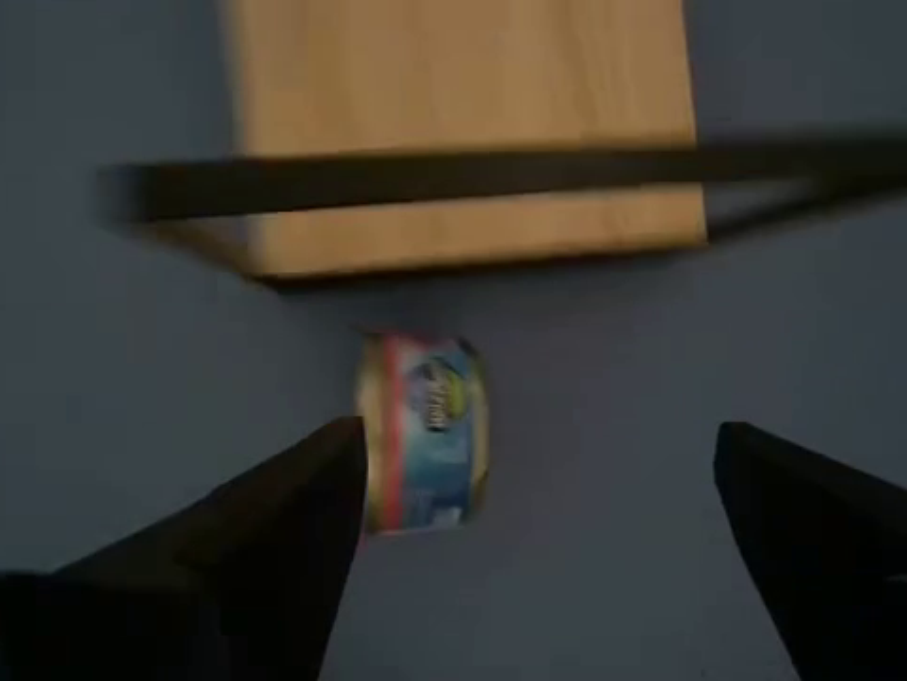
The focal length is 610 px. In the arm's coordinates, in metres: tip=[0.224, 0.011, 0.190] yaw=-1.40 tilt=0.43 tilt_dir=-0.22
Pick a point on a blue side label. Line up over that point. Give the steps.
Blue side label: pixel (427, 434)
Where the gripper would land: (467, 414)
Offset right in the picture ≈ -0.015 m
Offset up in the picture ≈ -0.008 m
Picture right, in the arm's axes = (cos(yaw), sin(yaw)) = (cos(-1.40), sin(-1.40)) = (0.170, -0.985)
Picture up, in the arm's axes = (-sin(yaw), cos(yaw)) = (0.985, 0.170)
Move = offset right × picture right + offset up × picture up = -0.015 × (0.170, -0.985) + (-0.008) × (0.985, 0.170) = (-0.010, 0.013) m
Target = tip + move = (0.224, 0.011) + (-0.010, 0.013) = (0.214, 0.024) m
Distance to move = √((-0.010)² + 0.013²) = 0.016 m
Lined up to begin with (within 0.02 m)? 0.016 < 0.02, so yes
